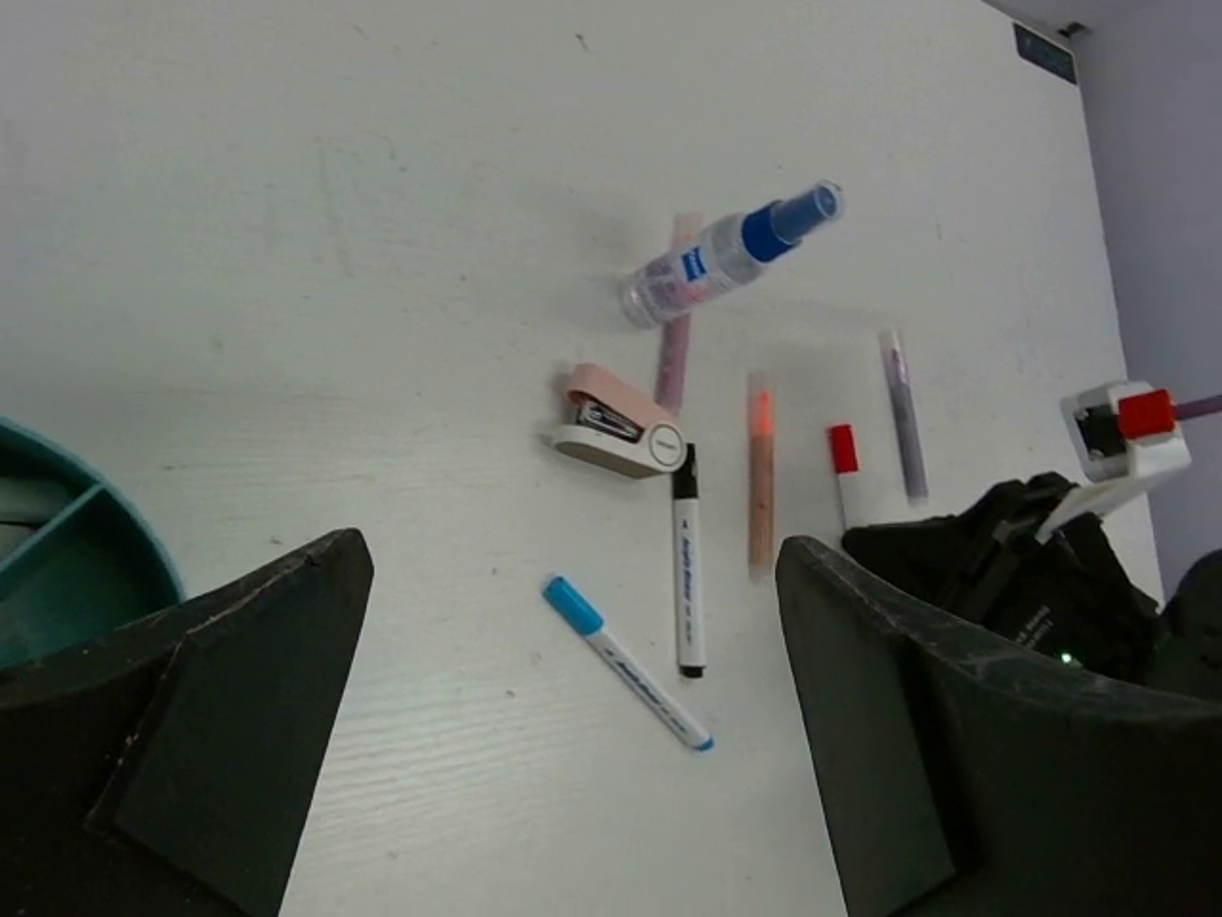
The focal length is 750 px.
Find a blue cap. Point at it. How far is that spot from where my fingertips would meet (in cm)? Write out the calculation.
Where the fingertips would meet: pixel (569, 550), depth ~ 14.9 cm
Blue cap: pixel (562, 597), depth ~ 35.1 cm
Ahead = object depth - fingertip depth = 35.1 - 14.9 = 20.2 cm
Right of the fingertips ~ -1.1 cm
Down from the fingertips ~ 4.5 cm
Total distance = sqrt(ahead**2 + right**2 + down**2) = sqrt(20.2**2 + (-1.1)**2 + 4.5**2) = 20.7 cm
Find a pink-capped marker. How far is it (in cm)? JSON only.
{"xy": [846, 467], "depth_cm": 46.8}
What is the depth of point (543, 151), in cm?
38.6
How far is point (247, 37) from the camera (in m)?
0.314
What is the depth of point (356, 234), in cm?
32.8
